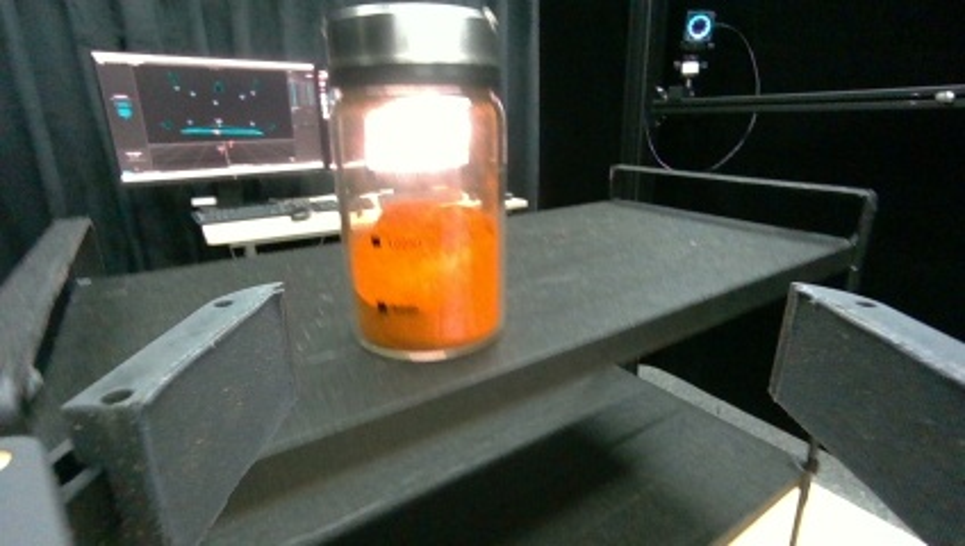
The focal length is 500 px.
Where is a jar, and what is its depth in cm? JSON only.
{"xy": [417, 126], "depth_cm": 13.0}
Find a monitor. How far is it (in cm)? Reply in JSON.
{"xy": [212, 119], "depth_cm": 144.9}
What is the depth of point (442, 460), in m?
0.324
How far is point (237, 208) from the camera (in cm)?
157.0
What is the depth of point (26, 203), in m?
1.441
